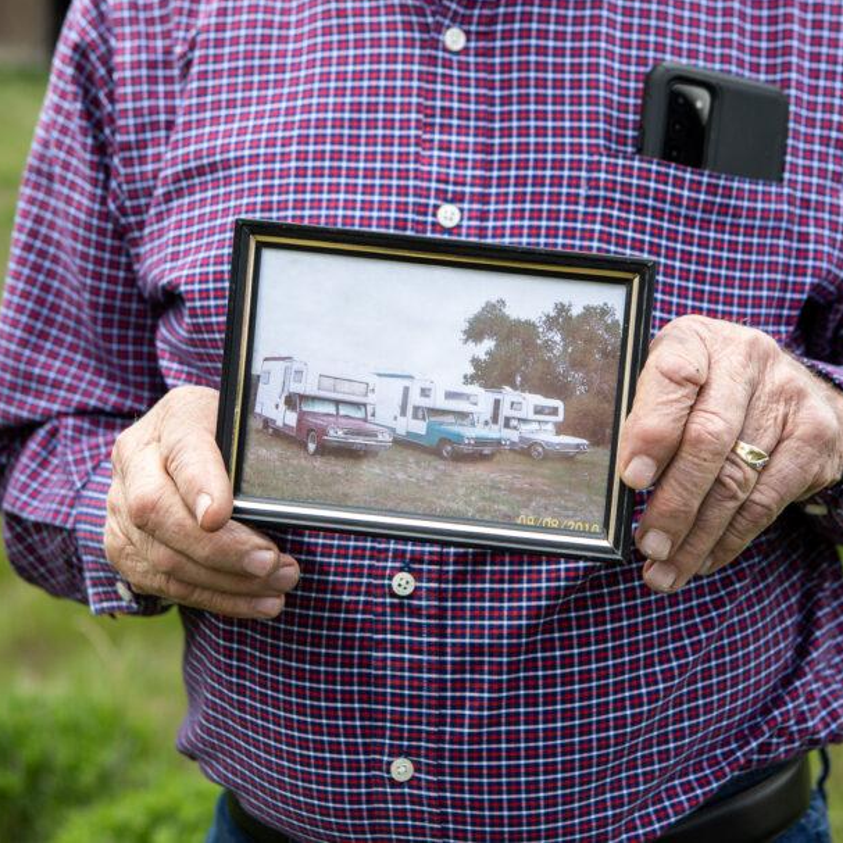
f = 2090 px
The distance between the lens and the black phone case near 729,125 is one hundred thirteen centimetres.
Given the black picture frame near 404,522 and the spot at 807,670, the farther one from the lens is the spot at 807,670.
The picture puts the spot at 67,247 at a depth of one hundred twenty-two centimetres.
